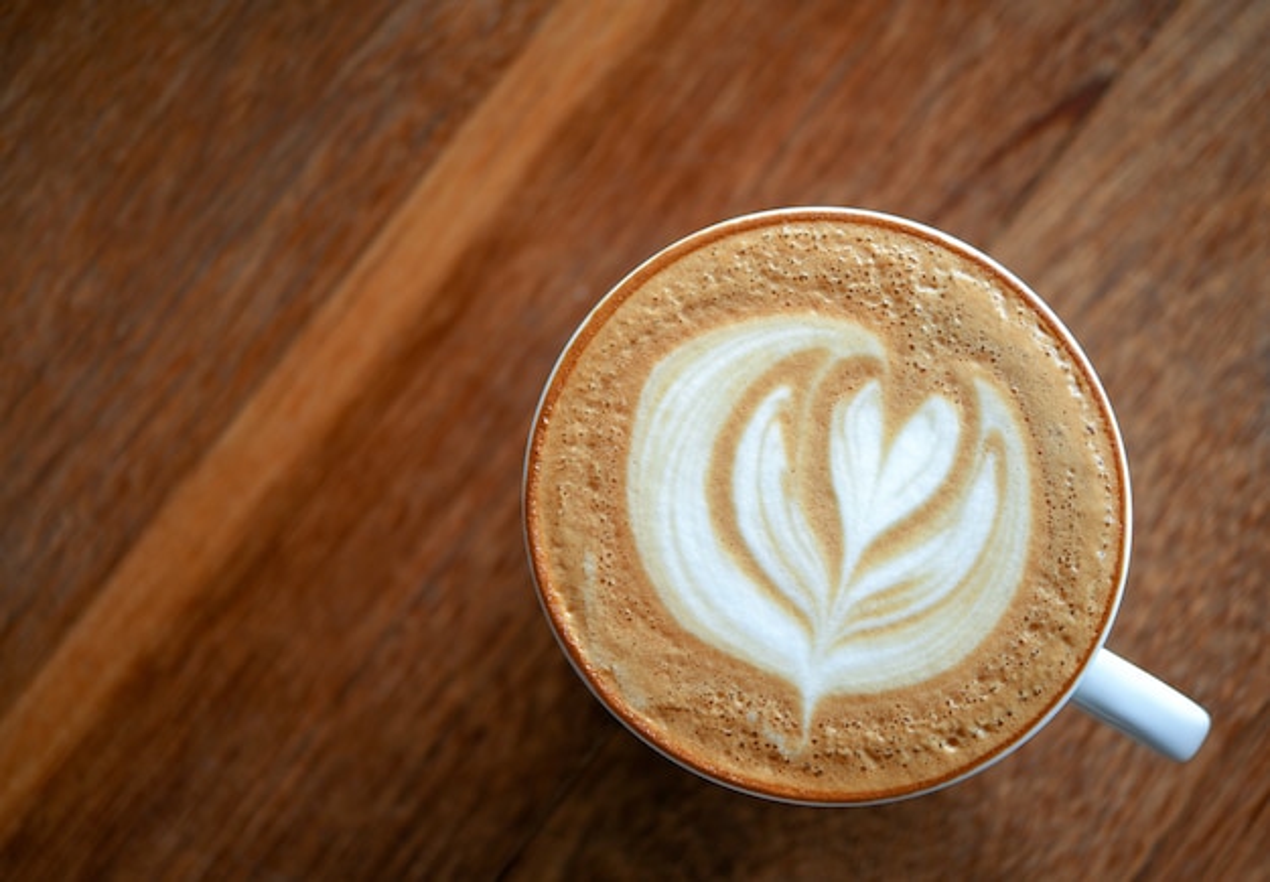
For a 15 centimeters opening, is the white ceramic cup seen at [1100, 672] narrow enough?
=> Yes
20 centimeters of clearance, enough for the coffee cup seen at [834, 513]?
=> Yes
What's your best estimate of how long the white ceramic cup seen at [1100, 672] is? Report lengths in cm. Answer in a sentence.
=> Taking its longest dimension, the white ceramic cup seen at [1100, 672] measures about 11.5 centimeters.
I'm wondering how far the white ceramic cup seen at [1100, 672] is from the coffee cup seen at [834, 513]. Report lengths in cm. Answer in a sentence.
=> The Euclidean distance from the coffee cup seen at [834, 513] to the white ceramic cup seen at [1100, 672] measures 4.9 centimeters.
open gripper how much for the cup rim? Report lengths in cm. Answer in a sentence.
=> The cup rim is roughly 9.6 centimeters across.
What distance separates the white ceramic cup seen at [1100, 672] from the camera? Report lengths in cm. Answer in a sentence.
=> Looking through the camera, the white ceramic cup seen at [1100, 672] is about 26.4 centimeters away.
